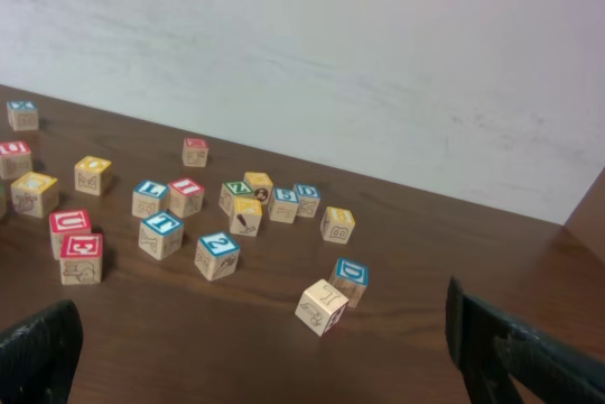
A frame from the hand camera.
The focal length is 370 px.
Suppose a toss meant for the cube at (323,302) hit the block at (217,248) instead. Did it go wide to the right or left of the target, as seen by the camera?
left

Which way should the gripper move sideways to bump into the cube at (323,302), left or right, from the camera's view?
right

